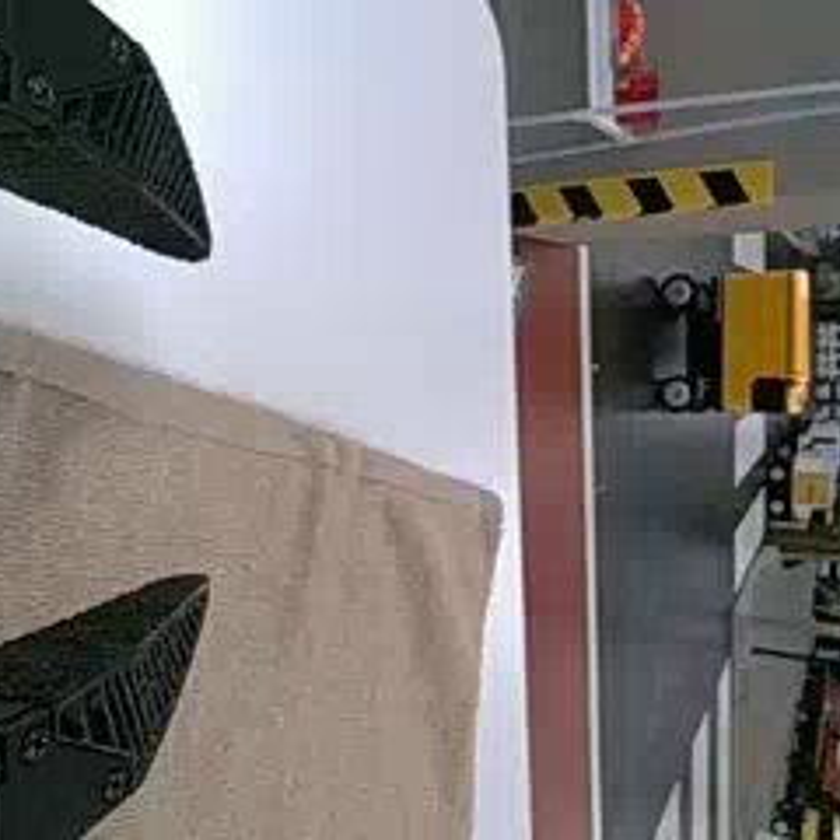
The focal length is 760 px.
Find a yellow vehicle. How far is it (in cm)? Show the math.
Pixel: (743, 376)
Opposite edges: (736, 274), (736, 411)
Size in pixels = 411 - 274 = 137 px
Physical size ~ 69.6 cm
Depth = focal length * physical size / size in pixels = 760 * 69.6 / 137 = 386.1 cm
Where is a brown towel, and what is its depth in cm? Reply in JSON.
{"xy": [110, 481], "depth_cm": 24.6}
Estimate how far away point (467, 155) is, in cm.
46.1
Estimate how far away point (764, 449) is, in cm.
813.8
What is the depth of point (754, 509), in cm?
749.2
